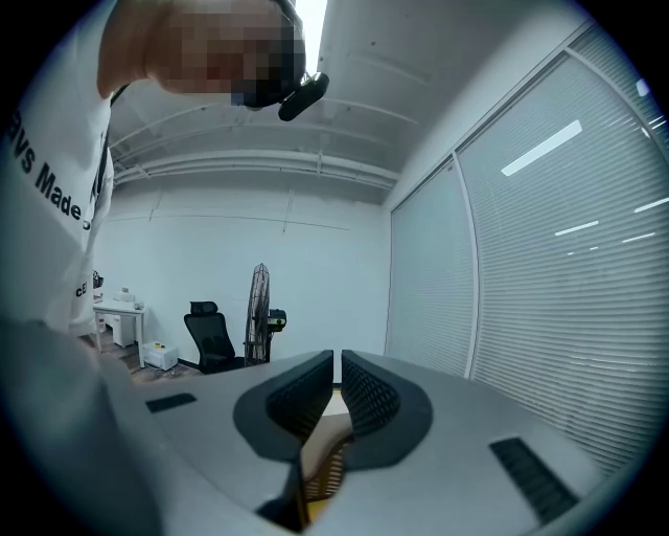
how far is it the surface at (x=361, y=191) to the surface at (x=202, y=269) ~109.6in
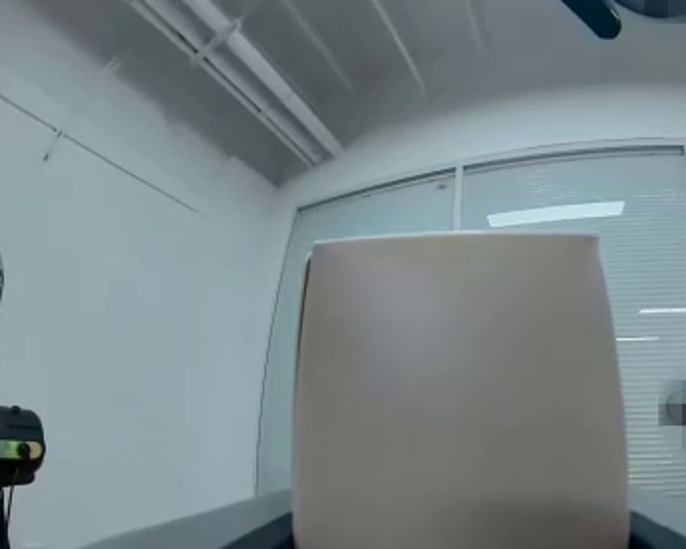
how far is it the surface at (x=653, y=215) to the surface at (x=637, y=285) ~14.3in
